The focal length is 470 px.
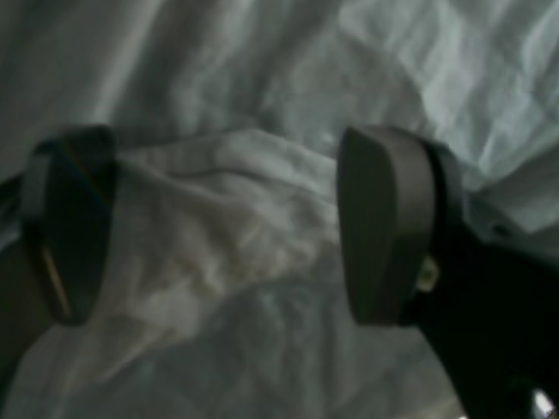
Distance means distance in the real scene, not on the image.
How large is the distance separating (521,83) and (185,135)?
12.4 cm

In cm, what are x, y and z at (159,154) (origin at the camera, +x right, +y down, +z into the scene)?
(-3.4, -1.6, 12.9)

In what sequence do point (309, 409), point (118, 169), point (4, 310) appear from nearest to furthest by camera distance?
1. point (4, 310)
2. point (118, 169)
3. point (309, 409)

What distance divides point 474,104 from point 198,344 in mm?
126

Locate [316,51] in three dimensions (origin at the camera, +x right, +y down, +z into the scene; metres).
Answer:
(0.011, -0.048, 0.139)

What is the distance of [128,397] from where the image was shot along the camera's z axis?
148mm

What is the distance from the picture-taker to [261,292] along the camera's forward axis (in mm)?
156

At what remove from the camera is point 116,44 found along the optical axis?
0.115 meters

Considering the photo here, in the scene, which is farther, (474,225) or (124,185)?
(124,185)

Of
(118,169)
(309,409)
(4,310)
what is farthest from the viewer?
(309,409)

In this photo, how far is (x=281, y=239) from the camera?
0.145 meters

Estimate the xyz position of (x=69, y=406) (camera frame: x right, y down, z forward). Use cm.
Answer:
(-6.6, 6.2, 14.4)

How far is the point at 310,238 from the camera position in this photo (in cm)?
14.8

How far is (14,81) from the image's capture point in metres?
0.109

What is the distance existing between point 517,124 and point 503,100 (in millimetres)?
13

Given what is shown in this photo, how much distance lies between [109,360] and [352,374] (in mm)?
88

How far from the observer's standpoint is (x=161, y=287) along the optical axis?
137 mm

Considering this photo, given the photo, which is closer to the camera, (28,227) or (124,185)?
(28,227)

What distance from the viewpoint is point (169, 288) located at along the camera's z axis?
13.8cm

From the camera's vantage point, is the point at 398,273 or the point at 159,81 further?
the point at 159,81

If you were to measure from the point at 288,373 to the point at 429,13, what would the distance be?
129mm

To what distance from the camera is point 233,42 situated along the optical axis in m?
0.129

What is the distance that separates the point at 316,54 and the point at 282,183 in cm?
4.0
